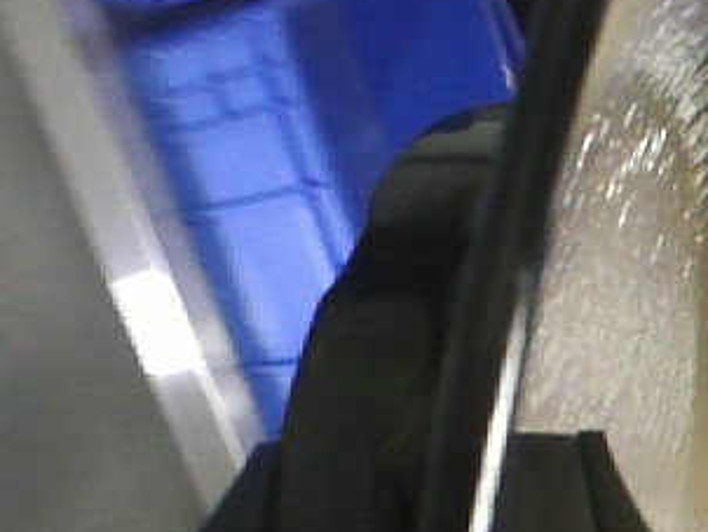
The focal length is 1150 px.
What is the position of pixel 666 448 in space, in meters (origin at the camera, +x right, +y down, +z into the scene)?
(0.057, 0.033, 0.209)

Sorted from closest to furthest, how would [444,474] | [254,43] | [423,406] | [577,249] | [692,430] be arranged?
[444,474] → [423,406] → [577,249] → [692,430] → [254,43]

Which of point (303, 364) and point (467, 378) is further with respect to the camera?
point (303, 364)

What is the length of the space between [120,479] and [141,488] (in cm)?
2.6

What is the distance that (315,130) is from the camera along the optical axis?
0.815m

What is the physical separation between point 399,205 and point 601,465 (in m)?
0.048

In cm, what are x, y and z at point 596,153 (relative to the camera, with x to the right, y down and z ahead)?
(3.5, -1.6, 16.3)

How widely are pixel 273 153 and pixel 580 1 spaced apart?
2.401 ft

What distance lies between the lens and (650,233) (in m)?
0.187

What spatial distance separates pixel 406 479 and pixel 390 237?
42 mm

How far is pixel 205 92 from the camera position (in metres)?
0.822

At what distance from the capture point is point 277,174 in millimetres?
826

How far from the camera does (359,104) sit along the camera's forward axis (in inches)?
39.55

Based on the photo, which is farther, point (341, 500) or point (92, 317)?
point (92, 317)

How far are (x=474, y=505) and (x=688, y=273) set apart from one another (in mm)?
131

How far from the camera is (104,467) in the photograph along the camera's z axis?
1.317 m

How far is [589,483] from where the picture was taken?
10.0cm

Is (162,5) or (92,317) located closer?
(162,5)

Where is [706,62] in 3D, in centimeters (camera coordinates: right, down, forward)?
(5.8, -3.3, 18.7)

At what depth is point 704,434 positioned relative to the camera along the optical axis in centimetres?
22.2

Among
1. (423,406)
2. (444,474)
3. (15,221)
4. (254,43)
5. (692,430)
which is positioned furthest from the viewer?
(15,221)

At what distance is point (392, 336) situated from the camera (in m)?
0.115

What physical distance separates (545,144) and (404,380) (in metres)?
0.028
